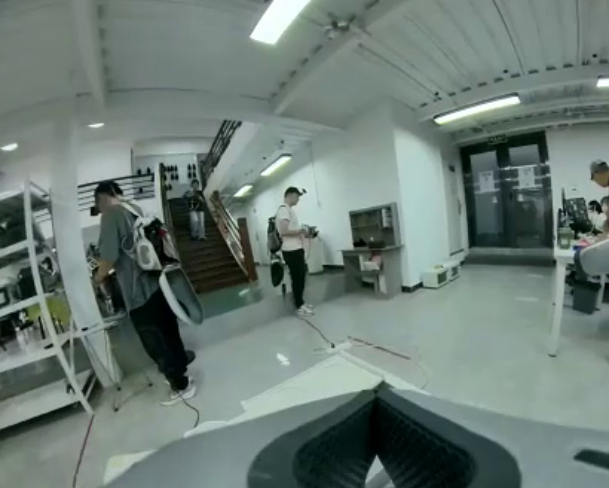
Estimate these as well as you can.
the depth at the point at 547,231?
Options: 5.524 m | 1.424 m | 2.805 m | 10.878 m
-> 2.805 m
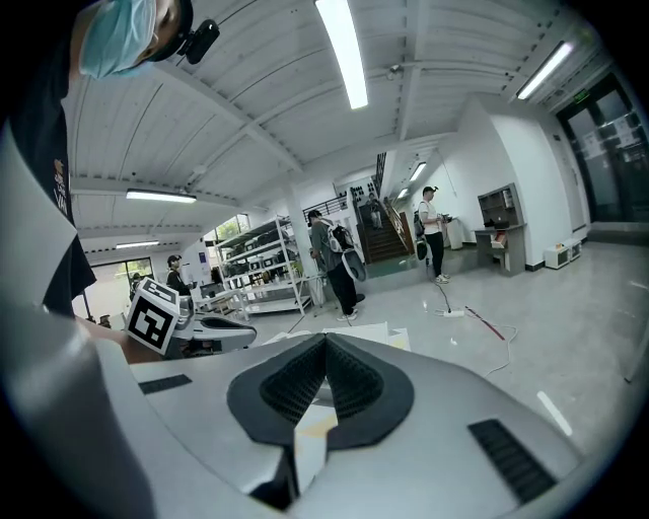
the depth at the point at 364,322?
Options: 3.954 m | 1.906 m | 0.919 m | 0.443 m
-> 1.906 m
